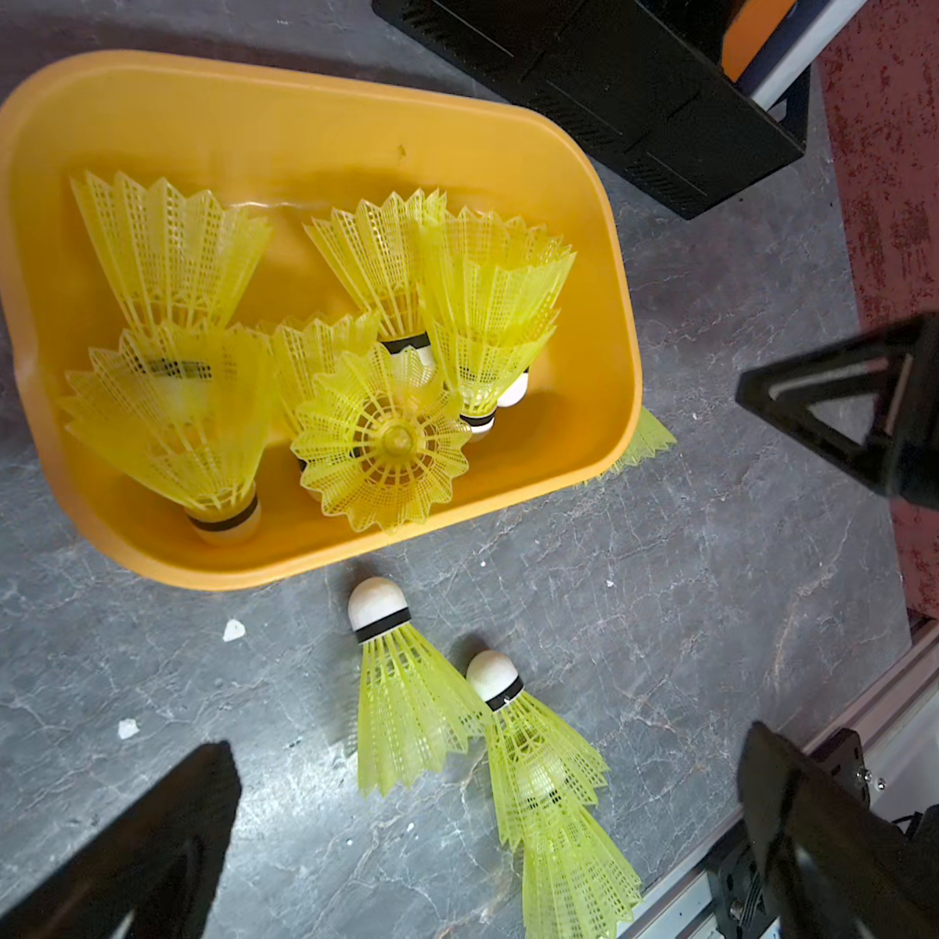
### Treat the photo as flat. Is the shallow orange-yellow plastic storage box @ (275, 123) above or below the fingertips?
In the photo, the shallow orange-yellow plastic storage box @ (275, 123) is above the fingertips.

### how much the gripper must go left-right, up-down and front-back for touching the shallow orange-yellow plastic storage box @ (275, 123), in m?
The shallow orange-yellow plastic storage box @ (275, 123) is 0.083 m to the left, 0.107 m up and 0.176 m forward.

